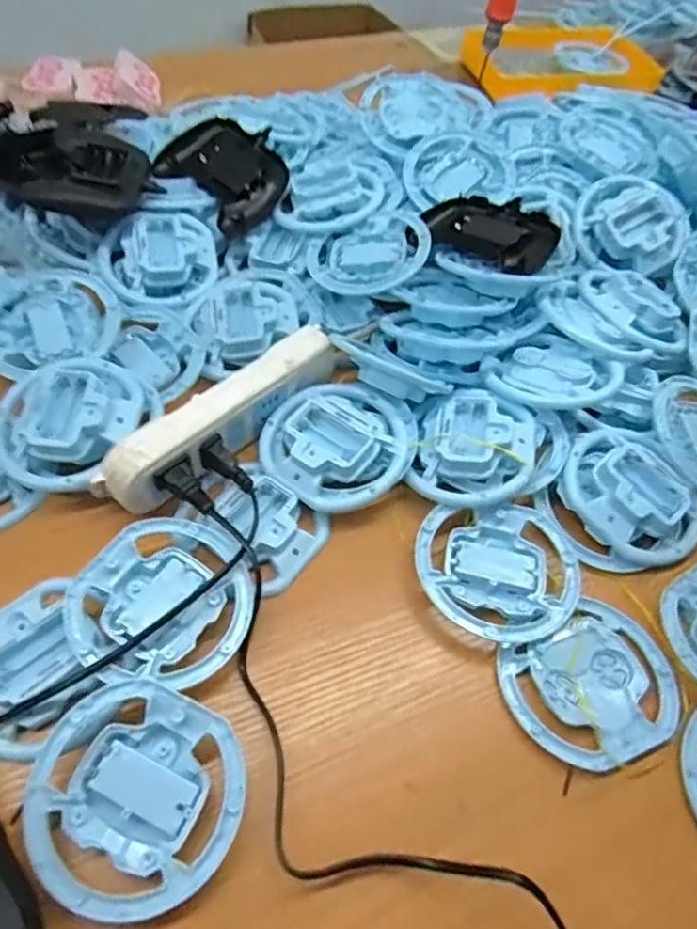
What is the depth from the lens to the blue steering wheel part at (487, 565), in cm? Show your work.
Edges: (416, 573), (581, 573)
Actual span across the line of sight: about 10.8 cm
Span in the image = 581 - 416 = 165 px
Focal length: about 620 px
Distance from the camera = focal length * actual span / span in the image = 620 * 10.8 / 165 = 40.6 cm
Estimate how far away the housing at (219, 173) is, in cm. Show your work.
Edges: (178, 135), (271, 215)
Actual span across the line of sight: about 11.8 cm
Span in the image = sqrt((271 - 178)^2 + (215 - 135)^2) = 123 px
Distance from the camera = focal length * actual span / span in the image = 620 * 11.8 / 123 = 59.5 cm
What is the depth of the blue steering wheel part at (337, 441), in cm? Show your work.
Edges: (258, 449), (416, 449)
Actual span across the line of sight: about 11.3 cm
Span in the image = 416 - 258 = 158 px
Distance from the camera = focal length * actual span / span in the image = 620 * 11.3 / 158 = 44.3 cm
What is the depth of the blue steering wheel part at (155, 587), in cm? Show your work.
Edges: (63, 605), (251, 605)
Actual span across the line of sight: about 11.4 cm
Span in the image = 251 - 63 = 188 px
Distance from the camera = focal length * actual span / span in the image = 620 * 11.4 / 188 = 37.6 cm
